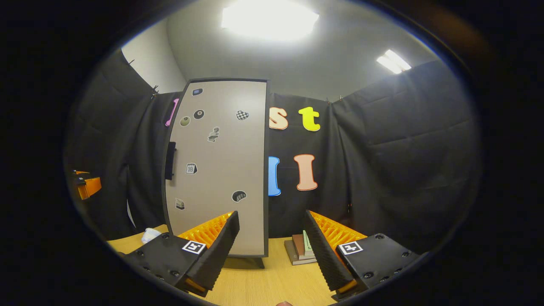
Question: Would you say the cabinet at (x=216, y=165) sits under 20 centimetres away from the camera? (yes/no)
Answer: No.

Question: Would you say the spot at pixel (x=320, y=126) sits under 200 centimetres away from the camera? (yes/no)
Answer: Yes.

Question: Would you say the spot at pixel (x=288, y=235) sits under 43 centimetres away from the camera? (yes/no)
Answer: No.

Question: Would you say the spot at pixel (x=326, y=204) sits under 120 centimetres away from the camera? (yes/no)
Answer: Yes.

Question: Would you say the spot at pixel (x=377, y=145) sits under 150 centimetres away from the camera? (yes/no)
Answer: Yes.

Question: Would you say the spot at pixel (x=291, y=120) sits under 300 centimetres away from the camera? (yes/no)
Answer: Yes.

